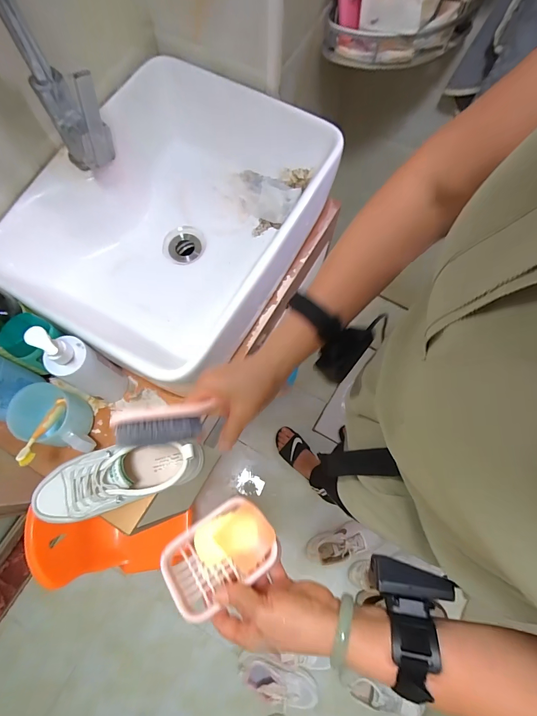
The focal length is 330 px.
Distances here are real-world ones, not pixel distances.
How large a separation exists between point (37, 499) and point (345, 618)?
1.385ft

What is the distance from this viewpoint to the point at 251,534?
352 mm

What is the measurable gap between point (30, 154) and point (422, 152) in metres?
0.52

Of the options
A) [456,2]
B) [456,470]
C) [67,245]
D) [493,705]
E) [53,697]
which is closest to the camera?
[456,470]

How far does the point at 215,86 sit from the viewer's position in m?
0.62

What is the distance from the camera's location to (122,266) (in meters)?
0.60

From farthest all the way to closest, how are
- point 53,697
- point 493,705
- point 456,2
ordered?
point 53,697 → point 456,2 → point 493,705

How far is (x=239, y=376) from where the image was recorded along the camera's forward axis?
0.35m

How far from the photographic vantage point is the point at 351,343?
0.38 m

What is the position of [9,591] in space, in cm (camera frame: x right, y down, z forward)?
(-86.9, 78.4, 97.9)

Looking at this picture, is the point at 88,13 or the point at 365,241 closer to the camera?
the point at 365,241

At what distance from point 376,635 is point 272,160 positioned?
0.77 meters

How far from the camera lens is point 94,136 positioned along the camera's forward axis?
0.45 metres

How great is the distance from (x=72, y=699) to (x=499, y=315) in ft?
4.77

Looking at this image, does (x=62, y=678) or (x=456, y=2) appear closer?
(x=456, y=2)

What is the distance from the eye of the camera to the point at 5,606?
956 millimetres

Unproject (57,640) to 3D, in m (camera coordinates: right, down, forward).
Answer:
(-0.667, 0.896, 0.911)

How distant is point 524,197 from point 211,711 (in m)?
1.43

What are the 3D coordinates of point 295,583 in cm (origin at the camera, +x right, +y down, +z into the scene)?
(2.9, 24.9, 33.6)

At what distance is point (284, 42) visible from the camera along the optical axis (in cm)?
61.3

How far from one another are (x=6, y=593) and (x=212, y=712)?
77.6cm

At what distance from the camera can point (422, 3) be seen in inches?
23.36

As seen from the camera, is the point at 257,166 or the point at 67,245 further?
the point at 257,166
